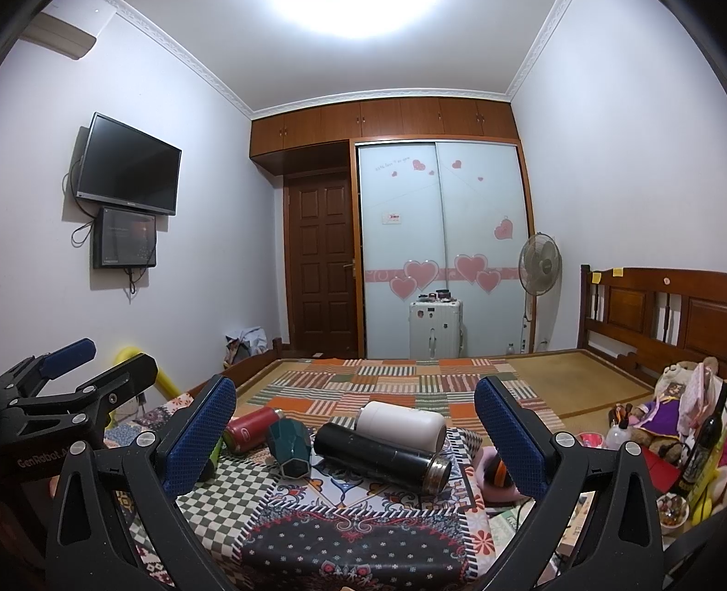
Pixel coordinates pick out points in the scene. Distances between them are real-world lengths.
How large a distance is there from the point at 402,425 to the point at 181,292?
1692 millimetres

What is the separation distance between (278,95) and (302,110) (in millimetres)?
295

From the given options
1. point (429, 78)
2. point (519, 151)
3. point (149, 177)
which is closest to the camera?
point (149, 177)

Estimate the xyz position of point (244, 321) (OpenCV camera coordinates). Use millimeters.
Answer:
(-1041, 226, 2339)

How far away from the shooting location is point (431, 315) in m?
1.926

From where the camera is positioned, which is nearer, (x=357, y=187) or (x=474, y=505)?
(x=474, y=505)

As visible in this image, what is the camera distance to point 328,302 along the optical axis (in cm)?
303.9

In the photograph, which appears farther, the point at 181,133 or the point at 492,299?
the point at 492,299

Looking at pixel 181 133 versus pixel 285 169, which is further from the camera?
pixel 285 169

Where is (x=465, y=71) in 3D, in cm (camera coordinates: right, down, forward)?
(87.7, -188.2, 172.0)

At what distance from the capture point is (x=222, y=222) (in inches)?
78.90

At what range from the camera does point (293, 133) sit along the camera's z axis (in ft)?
7.553

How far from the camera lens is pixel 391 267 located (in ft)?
7.649

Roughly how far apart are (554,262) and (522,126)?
1.294m

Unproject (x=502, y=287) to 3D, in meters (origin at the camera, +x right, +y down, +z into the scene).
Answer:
(1.164, -0.070, 2.182)

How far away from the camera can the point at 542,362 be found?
1.270 m

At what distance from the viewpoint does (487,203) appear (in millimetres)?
2151

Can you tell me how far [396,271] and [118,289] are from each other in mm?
1987

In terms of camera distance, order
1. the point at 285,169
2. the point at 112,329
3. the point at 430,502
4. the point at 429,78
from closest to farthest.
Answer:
the point at 430,502 < the point at 112,329 < the point at 429,78 < the point at 285,169

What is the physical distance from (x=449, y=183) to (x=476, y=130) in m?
0.605

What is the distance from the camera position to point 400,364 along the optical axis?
4.790ft

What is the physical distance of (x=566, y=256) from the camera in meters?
1.594

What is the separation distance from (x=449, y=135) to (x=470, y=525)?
8.498 feet
